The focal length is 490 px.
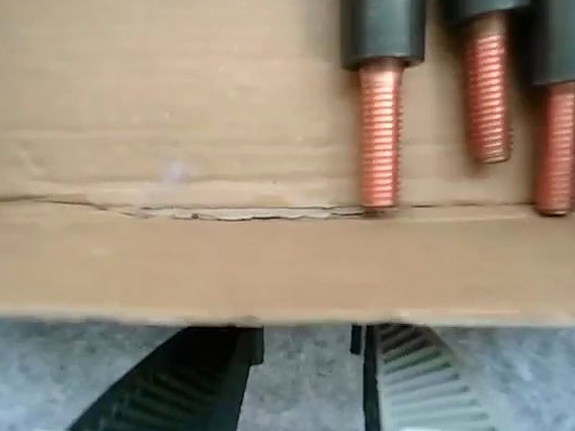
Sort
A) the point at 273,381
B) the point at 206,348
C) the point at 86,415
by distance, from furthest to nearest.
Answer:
the point at 273,381 → the point at 206,348 → the point at 86,415

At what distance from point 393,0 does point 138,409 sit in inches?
3.52

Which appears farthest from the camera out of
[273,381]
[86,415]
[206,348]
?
[273,381]

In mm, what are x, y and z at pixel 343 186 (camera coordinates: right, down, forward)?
(13, -7, 116)

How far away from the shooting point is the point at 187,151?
114mm

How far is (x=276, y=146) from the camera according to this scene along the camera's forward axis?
0.115m

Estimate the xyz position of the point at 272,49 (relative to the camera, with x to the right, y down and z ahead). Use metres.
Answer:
(-0.003, -0.038, 0.112)

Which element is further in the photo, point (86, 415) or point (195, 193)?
point (195, 193)

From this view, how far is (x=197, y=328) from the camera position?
0.107m

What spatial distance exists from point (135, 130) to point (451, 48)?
0.244 ft

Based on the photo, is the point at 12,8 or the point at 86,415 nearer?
the point at 86,415

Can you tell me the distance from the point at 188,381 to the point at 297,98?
66 mm

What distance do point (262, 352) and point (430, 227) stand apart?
5.0 cm

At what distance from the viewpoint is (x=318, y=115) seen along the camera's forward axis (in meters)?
0.114

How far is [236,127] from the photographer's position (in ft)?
0.373

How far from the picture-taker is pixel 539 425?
0.126 m

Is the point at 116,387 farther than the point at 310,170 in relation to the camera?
No

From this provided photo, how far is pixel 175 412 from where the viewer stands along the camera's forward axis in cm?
8.4

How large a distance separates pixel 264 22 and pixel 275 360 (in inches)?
3.16

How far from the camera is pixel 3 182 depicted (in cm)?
11.3

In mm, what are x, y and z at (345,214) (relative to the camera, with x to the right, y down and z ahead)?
(14, 0, 117)

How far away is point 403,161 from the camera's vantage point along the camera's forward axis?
0.382ft

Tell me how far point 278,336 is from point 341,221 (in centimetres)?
3.3
